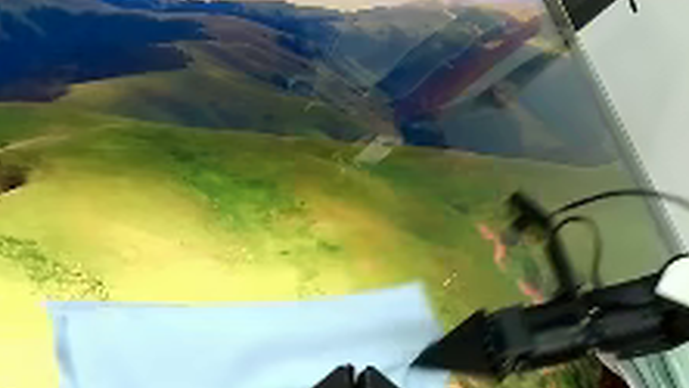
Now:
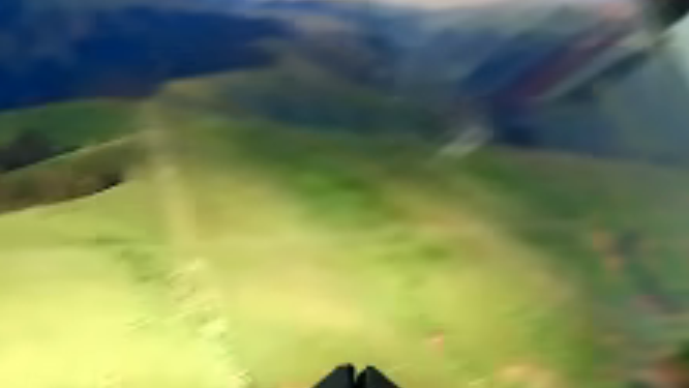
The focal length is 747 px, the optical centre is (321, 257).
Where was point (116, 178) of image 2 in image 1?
[16, 181]
